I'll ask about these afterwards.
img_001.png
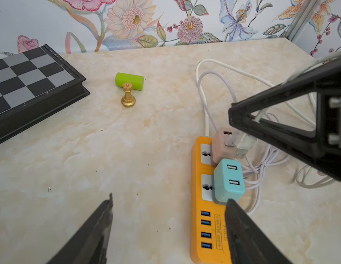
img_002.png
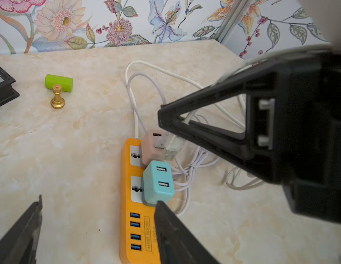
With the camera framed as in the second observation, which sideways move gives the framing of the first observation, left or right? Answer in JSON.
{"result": "left"}
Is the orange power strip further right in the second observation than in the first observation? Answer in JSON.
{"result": "no"}
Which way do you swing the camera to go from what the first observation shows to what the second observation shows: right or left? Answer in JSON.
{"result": "right"}
